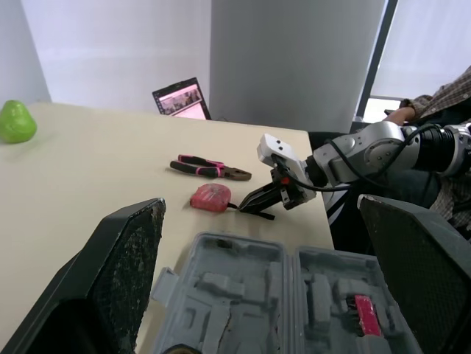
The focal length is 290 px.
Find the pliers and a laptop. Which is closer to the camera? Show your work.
Pliers: at (213, 169), depth ≈ 52.6 cm
Laptop: at (179, 99), depth ≈ 96.8 cm
Depths: 52.6 < 96.8
Answer: pliers
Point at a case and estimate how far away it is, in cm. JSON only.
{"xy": [243, 298], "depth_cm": 30.4}
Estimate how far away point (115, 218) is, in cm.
7.5
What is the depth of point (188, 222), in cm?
41.6
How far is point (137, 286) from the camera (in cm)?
7.6
